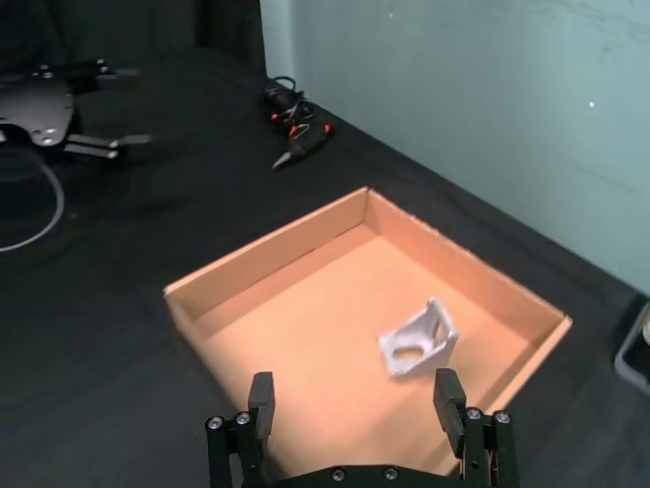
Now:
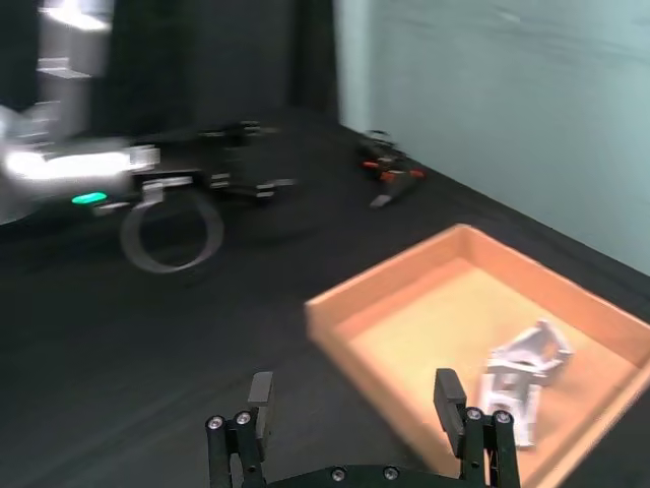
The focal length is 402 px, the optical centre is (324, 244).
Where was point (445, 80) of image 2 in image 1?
[370, 22]
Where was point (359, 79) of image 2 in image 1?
[280, 19]
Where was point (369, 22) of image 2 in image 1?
out of view
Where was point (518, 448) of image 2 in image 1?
[397, 452]
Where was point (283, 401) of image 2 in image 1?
[128, 412]
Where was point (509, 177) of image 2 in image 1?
[434, 132]
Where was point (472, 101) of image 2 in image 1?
[398, 47]
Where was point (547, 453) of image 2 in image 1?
[429, 455]
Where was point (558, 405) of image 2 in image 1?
hidden
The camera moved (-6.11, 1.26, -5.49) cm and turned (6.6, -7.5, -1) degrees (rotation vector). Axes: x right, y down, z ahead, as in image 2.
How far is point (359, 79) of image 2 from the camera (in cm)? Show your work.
Match in image 1: (280, 19)
Lens distortion: small
Without the rotation = (280, 19) rotated by (-6.6, 7.5, 1) degrees = (337, 77)
Disparity in x = 337 - 359 = -22 px
Pixels from centre = 337 - 324 = 13 px
Depth = (focal length * move right - pixels from centre * move ahead) / disparity = (402 * (-6.11) - 13 * (-5.49)) / (-22) = (-2456.22 - (-71.37)) / (-22) = -2384.85 / (-22) = 108.4 cm
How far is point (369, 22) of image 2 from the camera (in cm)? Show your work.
Match in image 1: out of view, so can't triangulate
Depth ≈ 100.2 cm
